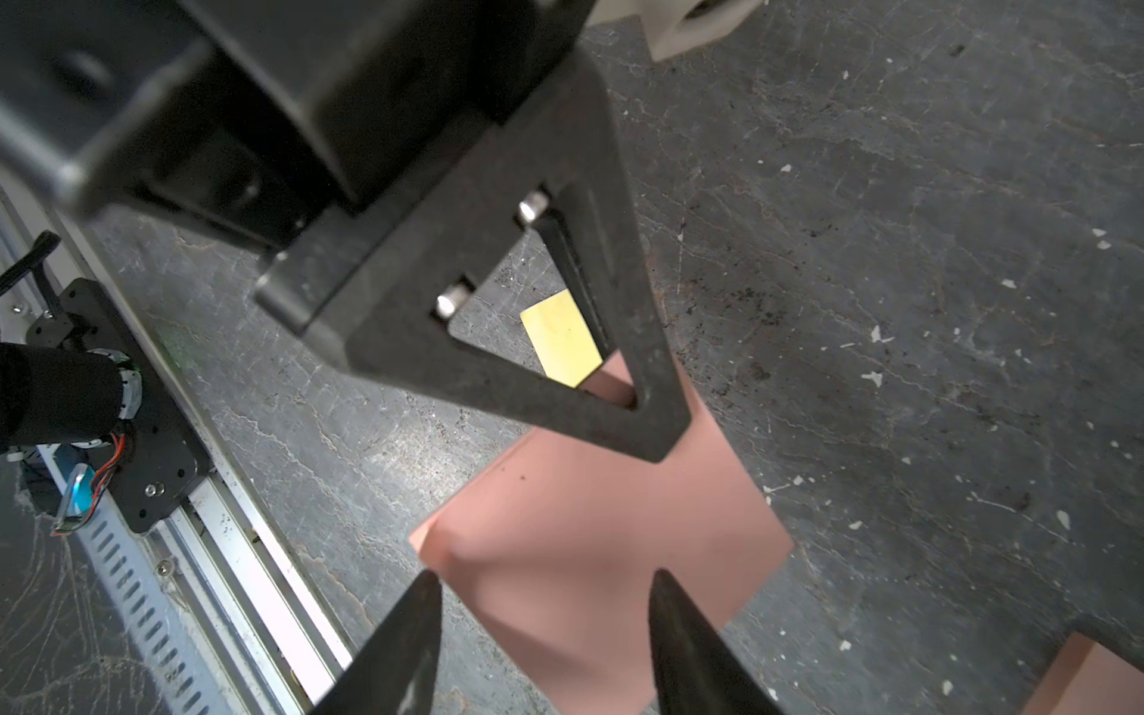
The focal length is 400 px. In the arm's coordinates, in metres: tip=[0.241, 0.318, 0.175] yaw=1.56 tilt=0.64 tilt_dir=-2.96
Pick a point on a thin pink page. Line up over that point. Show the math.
Thin pink page: pixel (550, 542)
Where the gripper would land: (554, 584)
Gap right in the picture: about -0.001 m
Gap up in the picture: about 0.009 m
Picture right, in the arm's axes = (cos(yaw), sin(yaw)) = (cos(1.56), sin(1.56)) = (0.011, 1.000)
Picture up, in the arm's axes = (-sin(yaw), cos(yaw)) = (-1.000, 0.011)
Move = gap right * picture right + gap up * picture up = -0.001 * (0.011, 1.000) + 0.009 * (-1.000, 0.011) = (-0.009, -0.001) m
New position = tip + move = (0.241, 0.318) + (-0.009, -0.001) = (0.232, 0.317) m
Length of the move = sqrt((-0.009)^2 + (-0.001)^2) = 0.009 m
Lined up to begin with (within 0.02 m)? 0.009 < 0.02, so yes
